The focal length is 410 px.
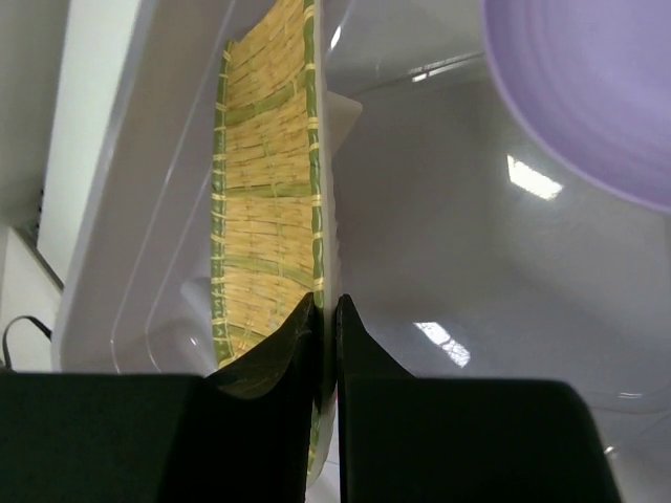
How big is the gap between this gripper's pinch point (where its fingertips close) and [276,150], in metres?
0.098

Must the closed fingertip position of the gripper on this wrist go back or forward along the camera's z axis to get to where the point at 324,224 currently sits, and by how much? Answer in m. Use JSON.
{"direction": "back", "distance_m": 0.021}

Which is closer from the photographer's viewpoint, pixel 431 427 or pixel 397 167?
pixel 431 427

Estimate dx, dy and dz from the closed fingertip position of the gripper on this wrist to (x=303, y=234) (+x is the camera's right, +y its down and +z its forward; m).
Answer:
(-0.015, -0.026, 0.056)

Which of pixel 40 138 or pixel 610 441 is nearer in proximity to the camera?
pixel 610 441

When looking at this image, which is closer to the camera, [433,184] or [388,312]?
[433,184]

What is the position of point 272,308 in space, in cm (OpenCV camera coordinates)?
(-4.2, 3.5, 23.8)

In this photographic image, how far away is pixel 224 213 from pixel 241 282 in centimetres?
4.5

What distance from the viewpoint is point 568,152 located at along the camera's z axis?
158mm

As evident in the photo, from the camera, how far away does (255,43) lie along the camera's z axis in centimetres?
20.4

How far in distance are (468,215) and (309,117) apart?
140mm

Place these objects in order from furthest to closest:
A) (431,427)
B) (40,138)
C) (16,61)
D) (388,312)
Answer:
(40,138), (16,61), (388,312), (431,427)

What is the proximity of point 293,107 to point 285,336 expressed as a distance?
0.119 m

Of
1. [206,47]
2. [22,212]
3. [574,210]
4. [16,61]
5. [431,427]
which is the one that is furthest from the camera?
[22,212]

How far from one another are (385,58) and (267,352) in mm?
224

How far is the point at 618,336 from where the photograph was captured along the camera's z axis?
20.8cm

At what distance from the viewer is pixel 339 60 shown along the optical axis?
0.276 m

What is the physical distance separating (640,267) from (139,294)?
0.352m

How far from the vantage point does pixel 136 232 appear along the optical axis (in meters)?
0.300

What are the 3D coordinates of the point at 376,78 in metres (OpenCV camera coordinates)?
(0.021, -0.109, 0.263)

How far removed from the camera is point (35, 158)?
0.580 metres

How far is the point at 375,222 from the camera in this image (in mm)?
277

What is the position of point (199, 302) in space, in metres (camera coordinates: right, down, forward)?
(-0.131, 0.049, 0.372)

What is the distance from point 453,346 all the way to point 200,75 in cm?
22.9

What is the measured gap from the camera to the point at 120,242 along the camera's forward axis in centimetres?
29.7

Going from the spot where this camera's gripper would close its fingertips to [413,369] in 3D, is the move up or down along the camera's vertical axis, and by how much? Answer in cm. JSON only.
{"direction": "down", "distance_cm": 6.2}

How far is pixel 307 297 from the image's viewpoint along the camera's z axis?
0.138 m
